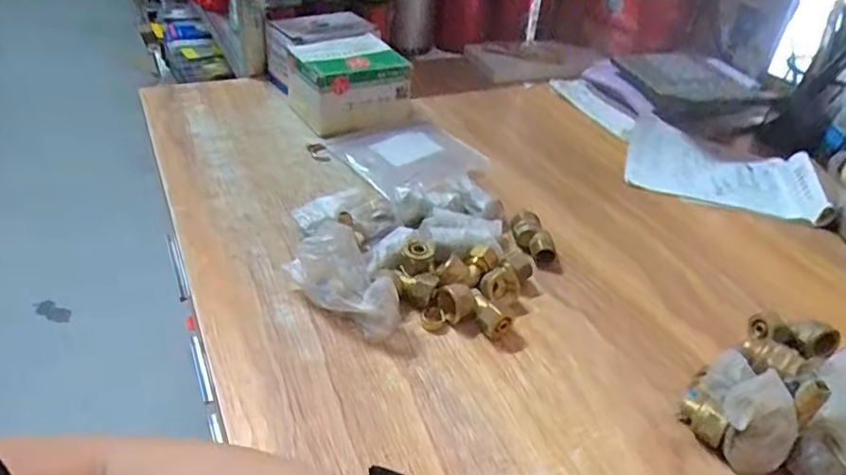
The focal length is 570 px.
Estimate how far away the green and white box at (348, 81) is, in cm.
70.0
